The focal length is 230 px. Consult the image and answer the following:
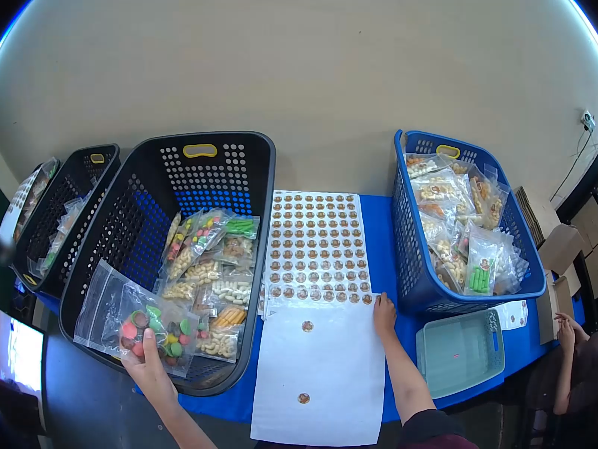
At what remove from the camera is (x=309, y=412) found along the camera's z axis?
44.8 cm

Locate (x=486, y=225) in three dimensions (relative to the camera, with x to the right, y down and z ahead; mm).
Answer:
(650, 1, 598)

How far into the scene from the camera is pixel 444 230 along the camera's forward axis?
0.51 meters

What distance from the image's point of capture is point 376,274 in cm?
68.8

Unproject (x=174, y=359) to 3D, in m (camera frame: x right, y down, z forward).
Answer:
(-0.164, 0.175, 0.229)

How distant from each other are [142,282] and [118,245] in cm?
14.8

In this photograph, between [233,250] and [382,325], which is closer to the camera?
[382,325]

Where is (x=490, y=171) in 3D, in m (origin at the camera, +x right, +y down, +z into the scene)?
(0.700, -0.197, 0.604)

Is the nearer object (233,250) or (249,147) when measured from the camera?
(249,147)

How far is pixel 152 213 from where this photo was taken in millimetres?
622

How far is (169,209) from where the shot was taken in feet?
2.27

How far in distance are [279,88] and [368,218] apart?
582 mm

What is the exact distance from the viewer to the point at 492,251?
1.381 feet

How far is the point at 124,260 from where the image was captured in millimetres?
490

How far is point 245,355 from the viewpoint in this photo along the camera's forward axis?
0.26 m

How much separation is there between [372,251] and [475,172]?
50.9cm

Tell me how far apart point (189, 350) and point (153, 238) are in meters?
0.51

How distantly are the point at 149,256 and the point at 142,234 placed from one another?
77mm

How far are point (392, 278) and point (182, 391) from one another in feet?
2.12

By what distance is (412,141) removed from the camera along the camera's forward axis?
2.141 ft
